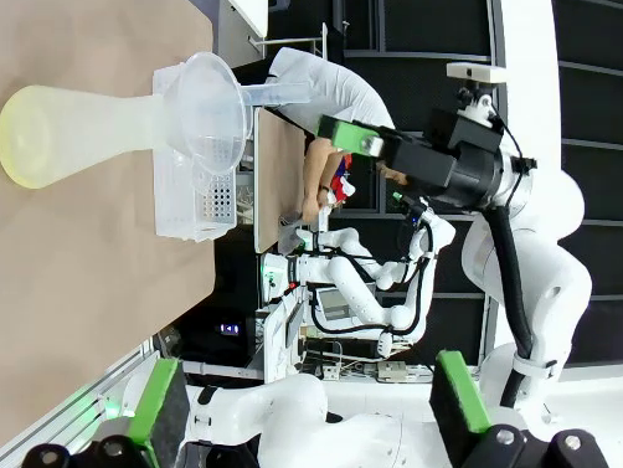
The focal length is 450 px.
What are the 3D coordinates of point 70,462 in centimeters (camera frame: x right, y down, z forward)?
(-5.9, 5.6, 8.9)

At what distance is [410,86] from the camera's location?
455.1 cm

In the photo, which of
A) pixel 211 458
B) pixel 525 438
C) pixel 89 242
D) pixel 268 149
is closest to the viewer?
pixel 525 438

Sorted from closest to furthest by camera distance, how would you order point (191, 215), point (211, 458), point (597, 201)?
point (191, 215) < point (211, 458) < point (597, 201)

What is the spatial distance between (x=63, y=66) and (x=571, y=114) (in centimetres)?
486.7

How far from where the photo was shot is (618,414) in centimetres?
371.7

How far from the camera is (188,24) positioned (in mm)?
773

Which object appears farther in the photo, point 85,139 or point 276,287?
point 276,287

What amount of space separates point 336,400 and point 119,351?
4047mm

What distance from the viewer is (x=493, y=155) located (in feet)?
1.397

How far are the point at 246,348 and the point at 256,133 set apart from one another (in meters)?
1.587

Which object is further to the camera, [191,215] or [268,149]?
[268,149]

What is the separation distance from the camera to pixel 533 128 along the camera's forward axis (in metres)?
4.109

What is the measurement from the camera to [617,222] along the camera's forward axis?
13.702 ft

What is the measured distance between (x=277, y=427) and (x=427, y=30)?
4706 mm

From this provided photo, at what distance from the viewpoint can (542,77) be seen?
402.3 centimetres

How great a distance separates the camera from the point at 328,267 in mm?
1944

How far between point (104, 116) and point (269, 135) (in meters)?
1.671

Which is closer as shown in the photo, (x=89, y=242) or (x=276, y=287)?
(x=89, y=242)

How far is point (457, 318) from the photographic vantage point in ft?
15.428

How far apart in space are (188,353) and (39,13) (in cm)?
257.5

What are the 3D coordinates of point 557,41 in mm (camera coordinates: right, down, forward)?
(2624, -2065, 3988)

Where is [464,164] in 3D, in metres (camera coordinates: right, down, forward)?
(0.148, -0.067, 0.413)
